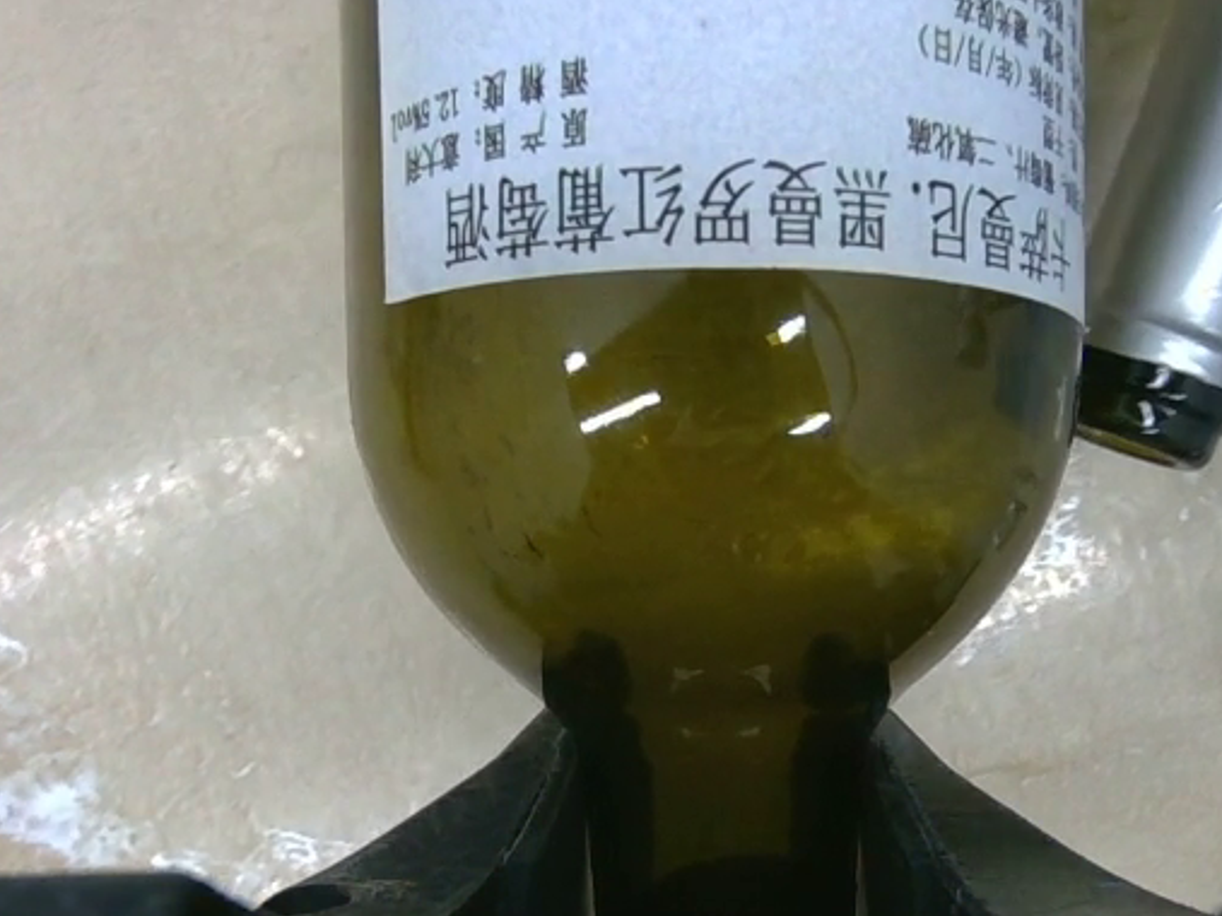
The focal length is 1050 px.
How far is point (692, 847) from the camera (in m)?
0.10
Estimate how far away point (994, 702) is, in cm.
21.3
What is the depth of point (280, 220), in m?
0.19
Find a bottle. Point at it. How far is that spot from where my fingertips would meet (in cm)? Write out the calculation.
Where the fingertips would meet: pixel (722, 764), depth ≈ 14.8 cm
Bottle: pixel (719, 273), depth ≈ 8.3 cm
Forward = object depth - fingertip depth = 8.3 - 14.8 = -6.5 cm
Right of the fingertips ≈ 0.1 cm
Down from the fingertips ≈ -5.0 cm
Total distance = sqrt(forward^2 + right^2 + down^2) = sqrt((-6.5)^2 + 0.1^2 + (-5.0)^2) = 8.2 cm
